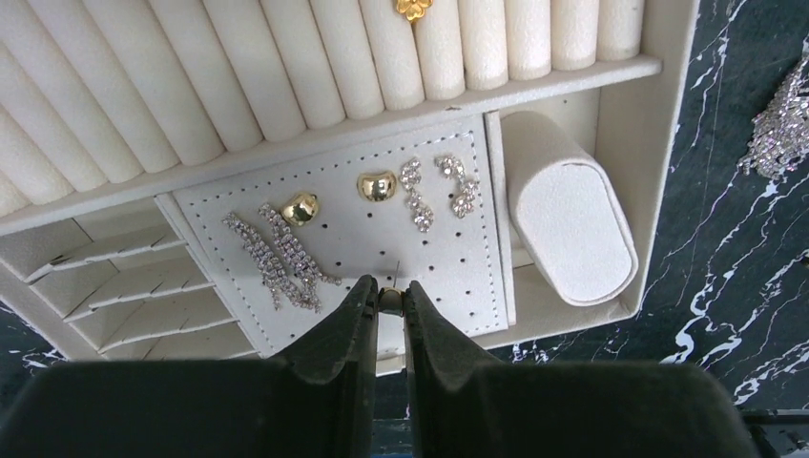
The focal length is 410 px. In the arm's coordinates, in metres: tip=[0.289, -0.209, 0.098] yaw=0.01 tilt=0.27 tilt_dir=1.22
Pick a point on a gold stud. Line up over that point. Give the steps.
Gold stud: at (375, 185)
Spot straight below the gripper: (389, 269)
Offset right in the image: about -0.005 m
Offset up in the image: about 0.036 m
Image right, in the arm's axes = (cos(yaw), sin(yaw)) = (cos(0.01), sin(0.01)) = (1.000, 0.010)
Image up, in the arm's axes = (-sin(yaw), cos(yaw)) = (-0.010, 1.000)
Move = offset right * image right + offset up * image up = -0.005 * (1.000, 0.010) + 0.036 * (-0.010, 1.000) = (-0.005, 0.036) m
New position = tip + move = (0.289, -0.209) + (-0.005, 0.036) = (0.284, -0.173) m
Length of the move = sqrt((-0.005)^2 + 0.036^2) = 0.036 m
Lined up already (within 0.02 m)? 0.036 >= 0.02, so no
